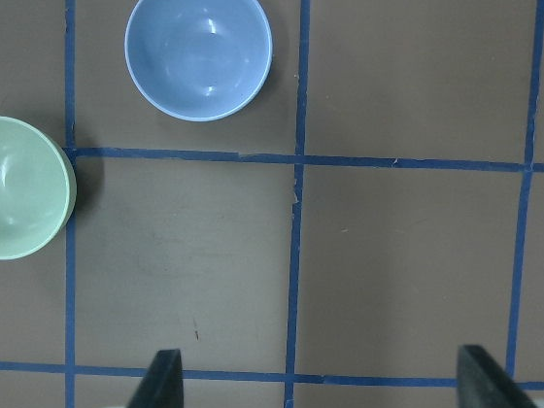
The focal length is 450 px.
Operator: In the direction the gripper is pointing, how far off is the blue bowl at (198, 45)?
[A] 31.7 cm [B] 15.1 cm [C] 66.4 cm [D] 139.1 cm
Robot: [A] 31.7 cm
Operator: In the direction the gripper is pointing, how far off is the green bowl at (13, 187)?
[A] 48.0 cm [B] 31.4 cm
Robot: [B] 31.4 cm
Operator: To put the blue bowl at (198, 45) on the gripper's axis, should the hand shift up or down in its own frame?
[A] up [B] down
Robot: [A] up
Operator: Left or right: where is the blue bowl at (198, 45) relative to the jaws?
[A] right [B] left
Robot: [B] left
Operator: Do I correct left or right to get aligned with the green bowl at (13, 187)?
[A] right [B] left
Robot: [B] left
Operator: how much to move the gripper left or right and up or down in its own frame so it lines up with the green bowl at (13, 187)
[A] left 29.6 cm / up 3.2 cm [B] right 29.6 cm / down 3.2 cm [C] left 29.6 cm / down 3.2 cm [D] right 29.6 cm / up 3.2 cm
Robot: [A] left 29.6 cm / up 3.2 cm
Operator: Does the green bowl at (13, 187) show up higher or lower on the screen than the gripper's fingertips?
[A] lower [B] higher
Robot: [B] higher
